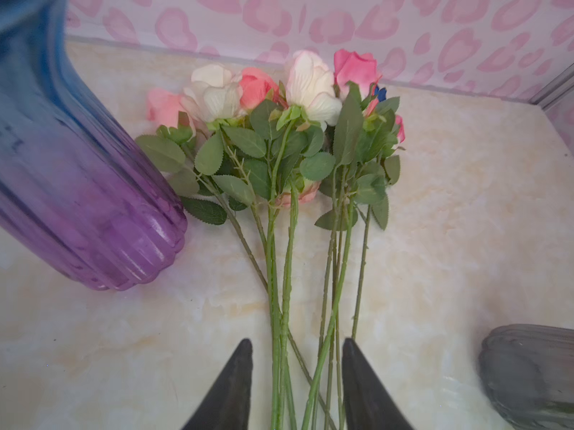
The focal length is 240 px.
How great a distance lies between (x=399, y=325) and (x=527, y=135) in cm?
49.1

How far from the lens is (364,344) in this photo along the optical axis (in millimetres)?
253

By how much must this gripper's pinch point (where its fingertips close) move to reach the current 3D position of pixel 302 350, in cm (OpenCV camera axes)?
(1.3, 7.6, 14.6)

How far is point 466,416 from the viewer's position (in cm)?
24.3

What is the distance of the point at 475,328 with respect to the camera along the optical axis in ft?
0.929

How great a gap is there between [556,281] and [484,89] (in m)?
0.401

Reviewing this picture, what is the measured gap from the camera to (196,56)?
386 mm

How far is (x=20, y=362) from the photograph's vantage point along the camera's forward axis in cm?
20.1

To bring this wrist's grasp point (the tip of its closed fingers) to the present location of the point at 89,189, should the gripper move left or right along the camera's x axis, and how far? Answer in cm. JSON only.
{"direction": "left", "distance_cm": 10.9}

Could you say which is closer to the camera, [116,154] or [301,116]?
[116,154]

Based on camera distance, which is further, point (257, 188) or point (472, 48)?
point (472, 48)

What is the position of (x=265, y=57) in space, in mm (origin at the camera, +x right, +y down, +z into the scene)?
(-37, -258, 423)

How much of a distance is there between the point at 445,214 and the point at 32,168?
418 mm

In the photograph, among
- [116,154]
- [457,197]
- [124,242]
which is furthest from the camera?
[457,197]

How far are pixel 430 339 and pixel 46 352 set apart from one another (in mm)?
368

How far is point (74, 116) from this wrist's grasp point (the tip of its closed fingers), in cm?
13.7

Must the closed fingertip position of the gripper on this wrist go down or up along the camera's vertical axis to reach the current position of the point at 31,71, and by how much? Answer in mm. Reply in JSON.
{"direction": "up", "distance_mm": 97}

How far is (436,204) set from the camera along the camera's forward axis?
350 mm

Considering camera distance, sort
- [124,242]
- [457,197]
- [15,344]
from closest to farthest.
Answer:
[124,242], [15,344], [457,197]

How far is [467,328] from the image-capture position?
0.282 m

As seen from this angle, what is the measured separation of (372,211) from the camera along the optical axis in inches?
12.60

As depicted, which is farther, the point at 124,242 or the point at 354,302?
the point at 354,302

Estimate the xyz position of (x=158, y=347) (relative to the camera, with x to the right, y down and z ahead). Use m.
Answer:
(-0.115, 0.112, 0.221)

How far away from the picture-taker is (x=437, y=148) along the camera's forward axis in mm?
401

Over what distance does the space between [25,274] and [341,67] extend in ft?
1.194

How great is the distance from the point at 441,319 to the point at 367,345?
103mm

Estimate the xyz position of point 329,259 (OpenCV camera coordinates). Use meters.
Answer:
(0.050, 0.049, 0.281)
